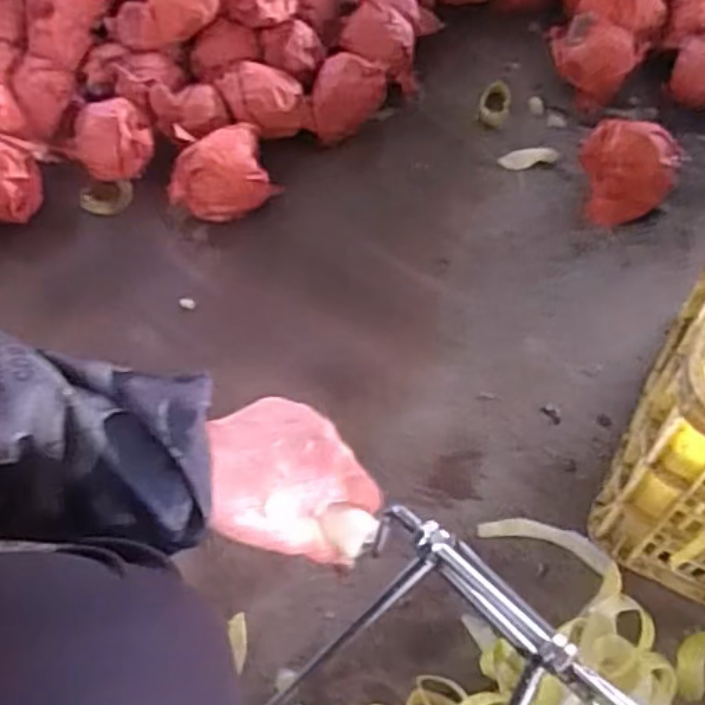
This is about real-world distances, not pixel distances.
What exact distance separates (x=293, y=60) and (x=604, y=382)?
0.547 meters

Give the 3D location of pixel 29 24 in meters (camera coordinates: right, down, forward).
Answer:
(-0.384, -0.383, 1.053)

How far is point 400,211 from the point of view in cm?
101.6

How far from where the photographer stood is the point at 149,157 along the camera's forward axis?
1007 mm

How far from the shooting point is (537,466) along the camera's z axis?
81.8 centimetres

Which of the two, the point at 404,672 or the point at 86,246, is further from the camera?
the point at 86,246

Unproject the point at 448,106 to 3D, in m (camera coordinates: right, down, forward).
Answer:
(0.124, -0.299, 1.052)

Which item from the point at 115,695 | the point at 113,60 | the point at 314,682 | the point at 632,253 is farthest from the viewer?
the point at 113,60

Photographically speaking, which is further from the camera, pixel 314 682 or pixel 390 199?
pixel 390 199

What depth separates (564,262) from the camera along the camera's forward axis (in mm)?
962

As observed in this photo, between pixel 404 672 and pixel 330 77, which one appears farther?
pixel 330 77

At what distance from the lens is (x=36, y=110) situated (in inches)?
39.71

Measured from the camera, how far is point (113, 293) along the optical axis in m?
0.987

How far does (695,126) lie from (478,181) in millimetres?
296

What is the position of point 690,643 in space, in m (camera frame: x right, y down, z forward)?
(0.315, 0.270, 0.689)

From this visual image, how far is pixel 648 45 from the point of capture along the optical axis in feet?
3.483

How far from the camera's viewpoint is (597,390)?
86.0 centimetres

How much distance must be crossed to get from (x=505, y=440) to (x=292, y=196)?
0.413 metres

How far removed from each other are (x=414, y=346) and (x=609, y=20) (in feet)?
1.611

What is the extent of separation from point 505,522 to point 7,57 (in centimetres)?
81.9

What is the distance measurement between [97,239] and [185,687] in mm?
833

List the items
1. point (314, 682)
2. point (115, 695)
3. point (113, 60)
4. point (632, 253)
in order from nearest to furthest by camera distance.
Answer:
1. point (115, 695)
2. point (314, 682)
3. point (632, 253)
4. point (113, 60)

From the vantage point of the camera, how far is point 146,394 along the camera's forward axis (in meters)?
0.397
